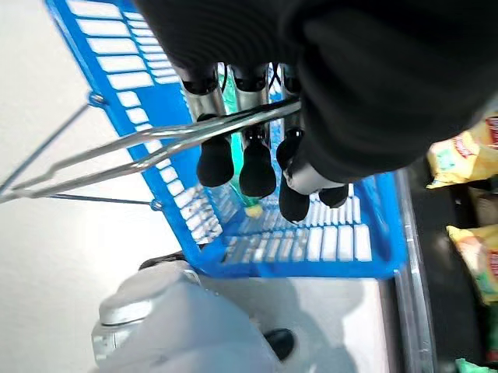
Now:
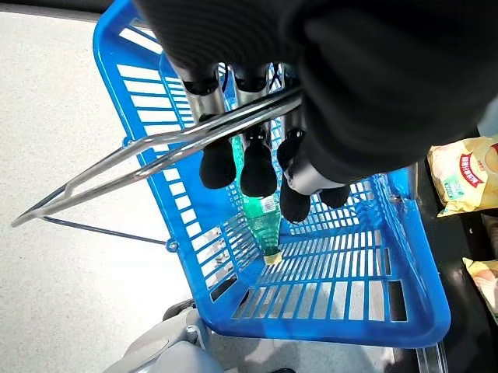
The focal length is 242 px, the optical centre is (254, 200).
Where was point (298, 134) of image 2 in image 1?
on the gripper
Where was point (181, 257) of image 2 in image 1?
[166, 214]
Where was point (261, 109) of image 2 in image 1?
moved
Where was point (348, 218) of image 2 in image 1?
hidden
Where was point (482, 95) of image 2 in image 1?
on the gripper
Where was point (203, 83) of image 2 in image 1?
on the gripper
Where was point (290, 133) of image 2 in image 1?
on the gripper
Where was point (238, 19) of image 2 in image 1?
on the gripper
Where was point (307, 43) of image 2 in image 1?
on the gripper
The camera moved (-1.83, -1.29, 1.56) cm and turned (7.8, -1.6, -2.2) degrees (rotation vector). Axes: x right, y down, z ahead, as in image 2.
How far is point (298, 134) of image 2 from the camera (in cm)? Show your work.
Match in image 1: it moves with the camera, so can't triangulate
Depth by eye ≈ 13.1 cm
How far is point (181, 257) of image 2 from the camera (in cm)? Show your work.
Match in image 1: (166, 214)
Lens distortion: small
Without the rotation = (166, 214) rotated by (-7.8, 1.6, 2.2) degrees = (171, 244)
Parallax in y = 244 − 257 = -13 px
Pixels from centre = 244 − 200 = 44 px
Depth = (focal length × move down − pixels from centre × move ahead) ÷ parallax = (242 × (-1.29) − 44 × 1.56) ÷ (-13) = (-312.18 − 68.64) ÷ (-13) = -380.82 ÷ (-13) = 29.3 cm
